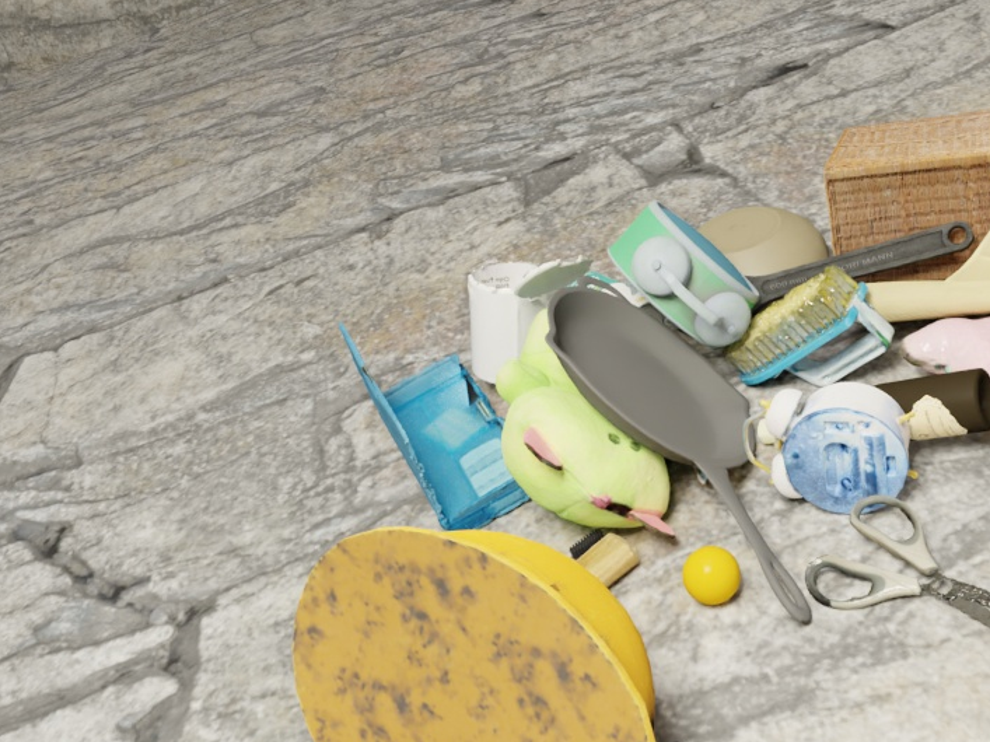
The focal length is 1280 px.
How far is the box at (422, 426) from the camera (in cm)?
107.7
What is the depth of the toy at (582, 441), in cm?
98.5
